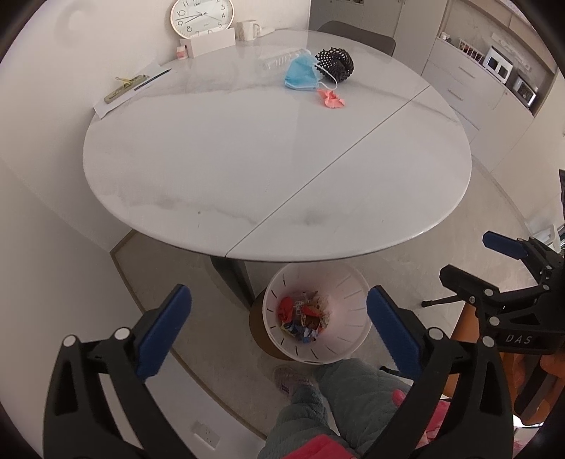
The estimated distance from the blue face mask at pixel (300, 75) to the crumpled pink paper at pixel (331, 99) is 10.4 centimetres.
The camera is separated from the pen at pixel (152, 79) by 50.2 centimetres.
Relative to the camera, the blue face mask at pixel (300, 75) sits at a depth of 42.5 centimetres.
Looking at the round white tabletop at pixel (247, 159) and the white trash bin at pixel (348, 339), what sits nearer the lens is the round white tabletop.
In camera coordinates, the surface at (287, 91) has a depth of 43.6 centimetres.
From the lens, the crumpled pink paper at pixel (331, 99) is about 41.3 centimetres away.
